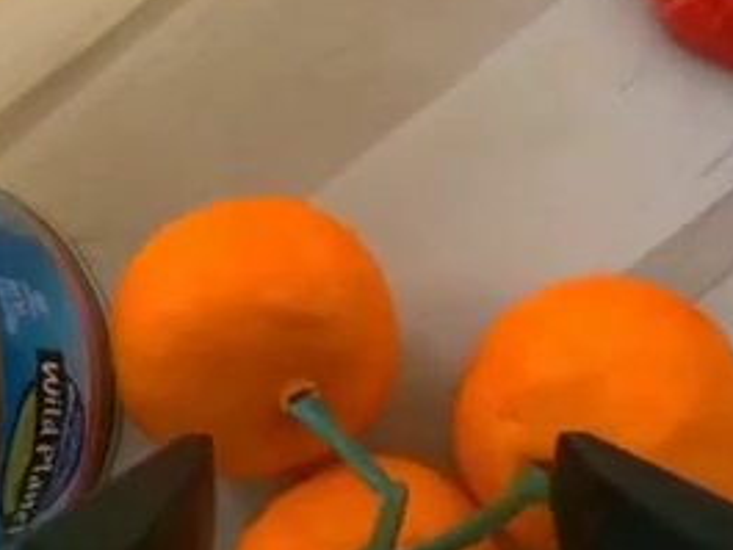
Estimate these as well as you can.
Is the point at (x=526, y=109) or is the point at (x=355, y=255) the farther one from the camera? The point at (x=526, y=109).
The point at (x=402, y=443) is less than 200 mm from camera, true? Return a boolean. True
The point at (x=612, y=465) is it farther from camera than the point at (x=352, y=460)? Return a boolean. False
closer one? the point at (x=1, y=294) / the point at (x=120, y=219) The point at (x=1, y=294).
